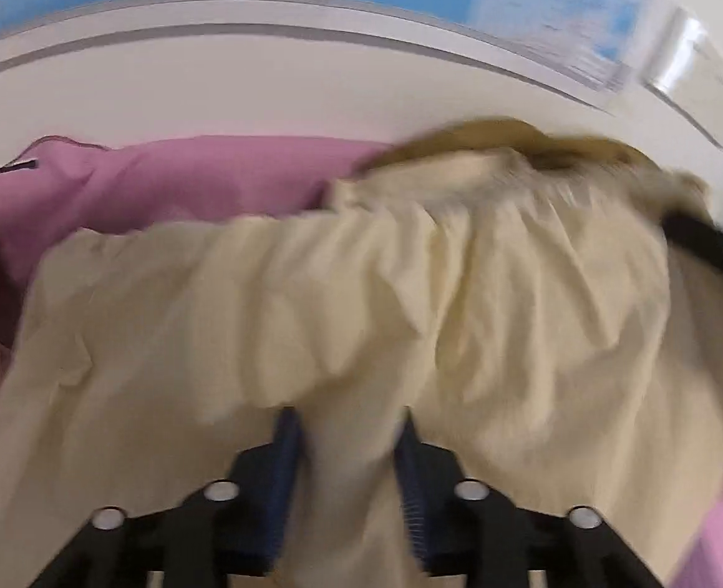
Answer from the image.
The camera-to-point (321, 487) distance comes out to nine centimetres.
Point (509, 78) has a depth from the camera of nineteen centimetres.
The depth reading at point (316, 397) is eleven centimetres.
